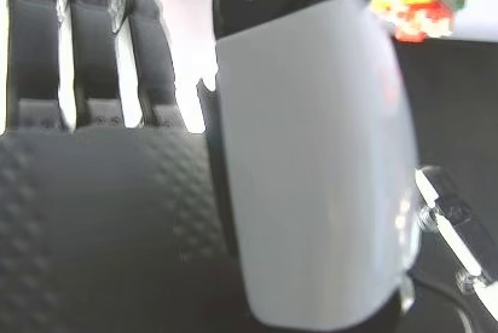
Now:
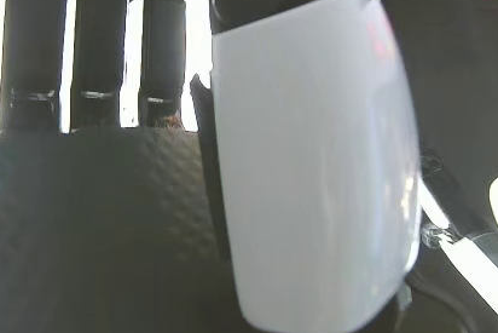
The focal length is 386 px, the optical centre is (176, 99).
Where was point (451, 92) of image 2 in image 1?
[486, 142]
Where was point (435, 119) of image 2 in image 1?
[470, 168]
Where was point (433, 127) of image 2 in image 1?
[468, 176]
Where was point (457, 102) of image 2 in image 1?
[492, 151]
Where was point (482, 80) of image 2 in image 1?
out of view
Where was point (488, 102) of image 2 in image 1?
out of view
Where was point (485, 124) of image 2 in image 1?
out of view
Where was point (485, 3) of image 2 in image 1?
out of view
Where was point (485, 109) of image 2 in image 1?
out of view
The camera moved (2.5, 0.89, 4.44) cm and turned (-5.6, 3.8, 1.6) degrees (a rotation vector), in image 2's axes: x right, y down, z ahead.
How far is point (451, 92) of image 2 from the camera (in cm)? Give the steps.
Match in image 1: (486, 142)
Lens distortion: too large to triangulate
Depth by eye ≈ 82.0 cm
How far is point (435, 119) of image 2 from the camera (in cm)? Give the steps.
Match in image 1: (470, 168)
Lens distortion: too large to triangulate
Depth by eye ≈ 82.5 cm
